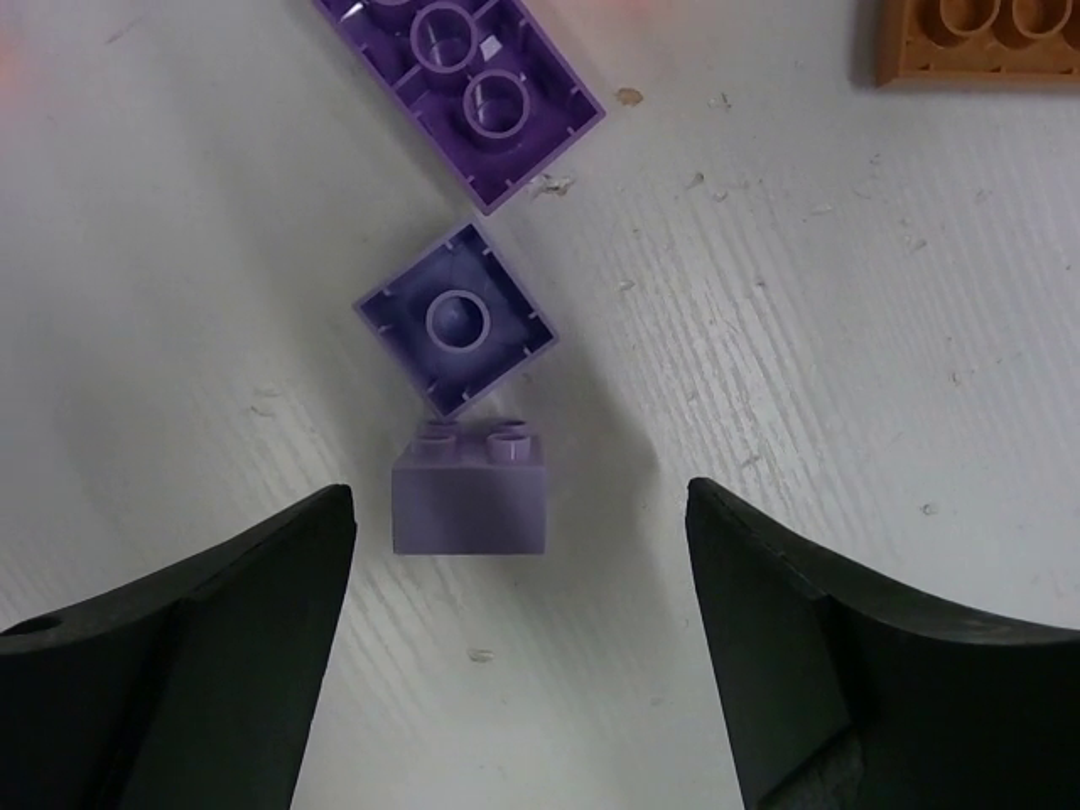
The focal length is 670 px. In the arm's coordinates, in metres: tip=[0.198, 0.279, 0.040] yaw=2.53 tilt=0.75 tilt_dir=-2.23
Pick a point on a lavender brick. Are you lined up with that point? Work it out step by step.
Lavender brick: at (473, 498)
Going straight down, the gripper lands at: (520, 496)
Error right in the image: about -0.010 m
Error up in the image: about 0.002 m
Image right, in the arm's axes = (cos(yaw), sin(yaw)) = (cos(2.53), sin(2.53)) = (-0.819, 0.574)
Image up, in the arm's axes = (-sin(yaw), cos(yaw)) = (-0.574, -0.819)
Move = error right * image right + error up * image up = -0.010 * (-0.819, 0.574) + 0.002 * (-0.574, -0.819) = (0.007, -0.007) m
Target = tip + move = (0.198, 0.279) + (0.007, -0.007) = (0.205, 0.272) m
Distance to move = sqrt(0.007^2 + (-0.007)^2) = 0.010 m
Lined up (within 0.02 m)? 0.010 < 0.02, so yes
